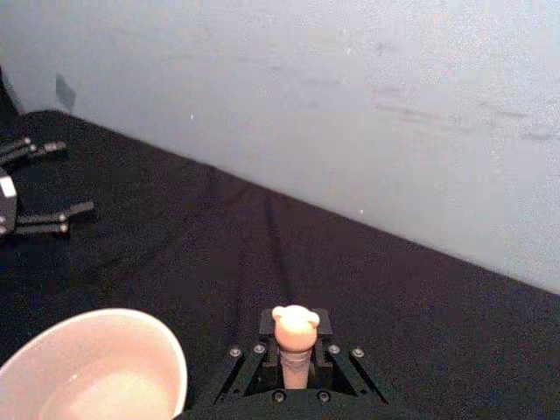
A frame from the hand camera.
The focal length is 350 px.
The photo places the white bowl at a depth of 285 mm.
